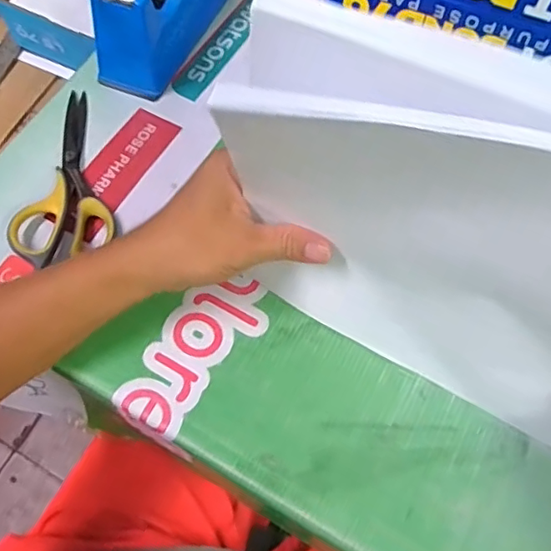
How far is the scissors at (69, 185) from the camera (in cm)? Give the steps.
Edge pixels: (71, 92), (107, 243)
Physical size across the line of sight ≈ 11.7 cm
Apparent size = sqrt((107 - 71)^2 + (243 - 92)^2) = 155 px
Focal length ≈ 580 px
Distance from the camera = focal length * physical size / apparent size = 580 * 11.7 / 155 = 43.8 cm
